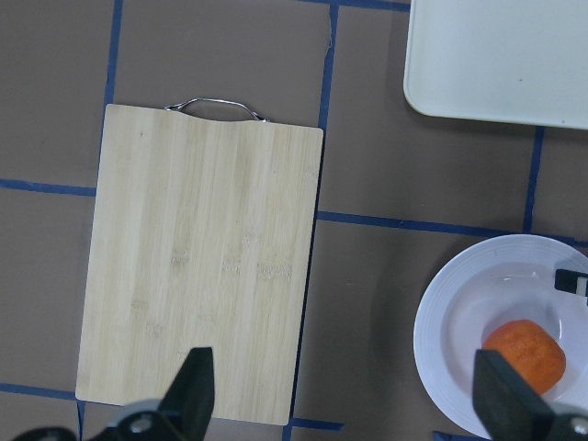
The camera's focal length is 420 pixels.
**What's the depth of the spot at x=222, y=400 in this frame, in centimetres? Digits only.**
47.7

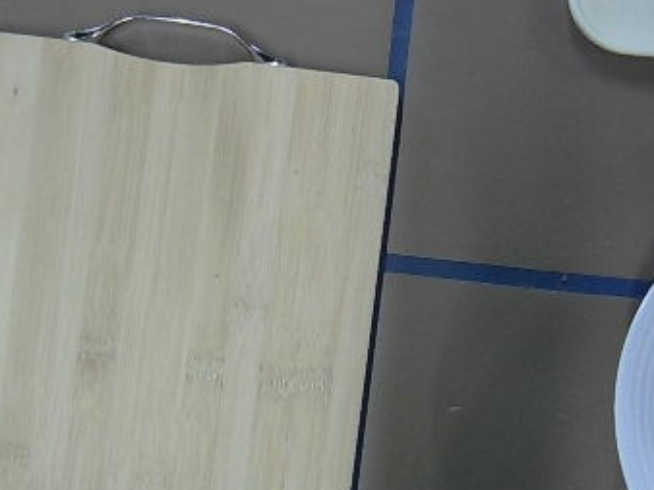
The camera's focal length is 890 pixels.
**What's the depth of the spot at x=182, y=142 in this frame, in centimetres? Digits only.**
47.2

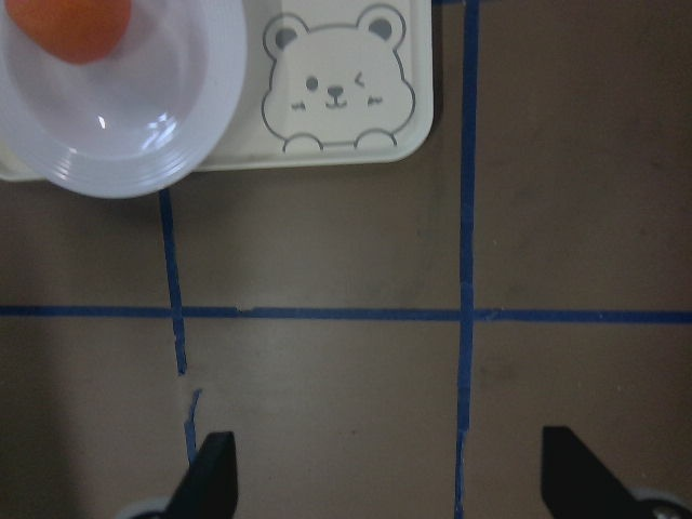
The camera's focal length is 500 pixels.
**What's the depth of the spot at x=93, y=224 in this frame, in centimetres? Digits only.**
42.7

